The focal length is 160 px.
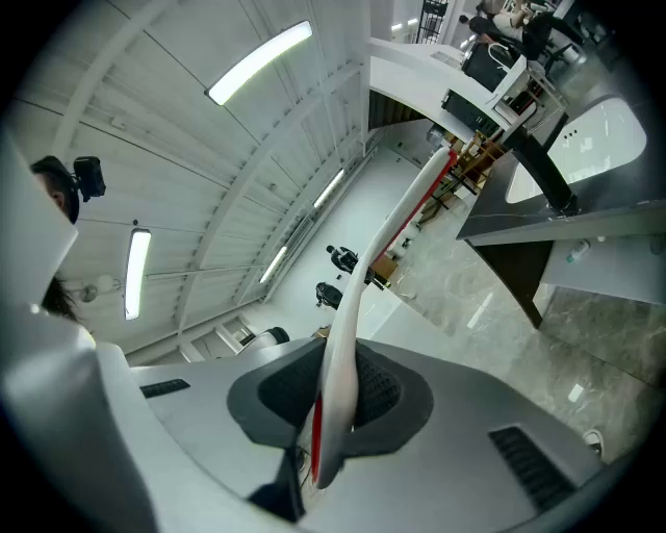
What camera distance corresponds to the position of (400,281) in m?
3.050

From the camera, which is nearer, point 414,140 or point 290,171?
point 290,171

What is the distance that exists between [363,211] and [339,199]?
0.848 m

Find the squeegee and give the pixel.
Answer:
(406,213)

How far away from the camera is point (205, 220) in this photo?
5.961 ft

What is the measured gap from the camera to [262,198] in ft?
8.415

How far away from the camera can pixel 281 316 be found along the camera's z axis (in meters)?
4.984

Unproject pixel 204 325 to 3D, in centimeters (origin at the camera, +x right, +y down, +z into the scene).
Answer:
(-302.4, 147.9, 291.9)

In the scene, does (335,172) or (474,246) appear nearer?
(474,246)

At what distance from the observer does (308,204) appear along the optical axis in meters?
4.112

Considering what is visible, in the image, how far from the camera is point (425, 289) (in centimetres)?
196.7

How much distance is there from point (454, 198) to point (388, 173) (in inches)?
92.16

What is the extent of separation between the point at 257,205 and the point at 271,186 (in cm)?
41.4

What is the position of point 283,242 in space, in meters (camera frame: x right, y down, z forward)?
(-1.448, -0.562, 4.350)

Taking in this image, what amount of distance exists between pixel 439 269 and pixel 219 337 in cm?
468.3

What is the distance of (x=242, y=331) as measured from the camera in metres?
3.727

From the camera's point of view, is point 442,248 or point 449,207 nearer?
point 442,248

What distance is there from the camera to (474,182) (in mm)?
1877
